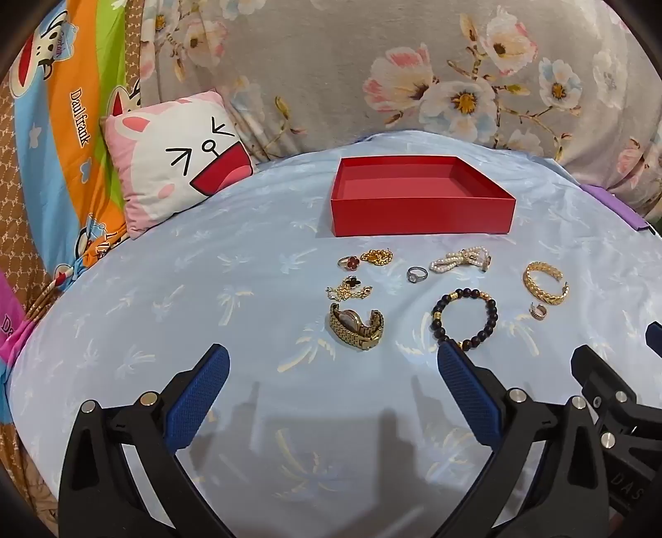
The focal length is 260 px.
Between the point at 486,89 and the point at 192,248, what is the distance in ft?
2.406

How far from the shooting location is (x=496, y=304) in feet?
0.625

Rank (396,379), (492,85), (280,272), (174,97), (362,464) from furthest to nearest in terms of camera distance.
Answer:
(174,97), (492,85), (280,272), (396,379), (362,464)

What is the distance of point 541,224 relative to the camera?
0.296 meters

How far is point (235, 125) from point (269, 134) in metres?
0.120

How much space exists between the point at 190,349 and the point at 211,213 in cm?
33.7

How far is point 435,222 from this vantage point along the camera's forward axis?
0.944ft

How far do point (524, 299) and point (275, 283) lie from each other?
246 millimetres

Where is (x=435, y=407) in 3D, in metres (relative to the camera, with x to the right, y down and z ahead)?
(0.064, 0.086, 0.131)

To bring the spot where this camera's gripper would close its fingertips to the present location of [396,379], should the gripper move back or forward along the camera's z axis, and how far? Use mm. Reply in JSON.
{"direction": "forward", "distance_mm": 22}

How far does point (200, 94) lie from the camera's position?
52.9 cm

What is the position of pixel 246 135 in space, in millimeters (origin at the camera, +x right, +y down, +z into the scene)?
(-249, -390, 647)

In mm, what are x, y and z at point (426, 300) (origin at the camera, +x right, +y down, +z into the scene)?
(83, 27, 209)

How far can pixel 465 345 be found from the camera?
0.524 feet

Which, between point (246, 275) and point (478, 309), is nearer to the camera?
point (478, 309)

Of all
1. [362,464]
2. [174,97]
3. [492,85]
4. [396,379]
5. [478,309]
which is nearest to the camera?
[362,464]

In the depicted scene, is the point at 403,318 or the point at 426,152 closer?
the point at 403,318

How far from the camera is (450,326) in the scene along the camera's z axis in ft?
0.596

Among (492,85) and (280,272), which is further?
(492,85)

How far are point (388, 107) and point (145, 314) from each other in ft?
2.155

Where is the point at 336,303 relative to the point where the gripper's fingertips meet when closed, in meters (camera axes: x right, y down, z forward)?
(0.005, -0.007, 0.073)

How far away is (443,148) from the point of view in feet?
1.694

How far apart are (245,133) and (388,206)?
22.76 inches

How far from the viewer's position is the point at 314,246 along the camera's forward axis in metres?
0.303

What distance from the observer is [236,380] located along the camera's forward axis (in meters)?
0.163

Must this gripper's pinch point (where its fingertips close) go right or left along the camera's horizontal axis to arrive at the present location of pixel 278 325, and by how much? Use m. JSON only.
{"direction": "left", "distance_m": 0.044}

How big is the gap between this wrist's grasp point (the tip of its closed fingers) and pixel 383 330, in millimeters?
72
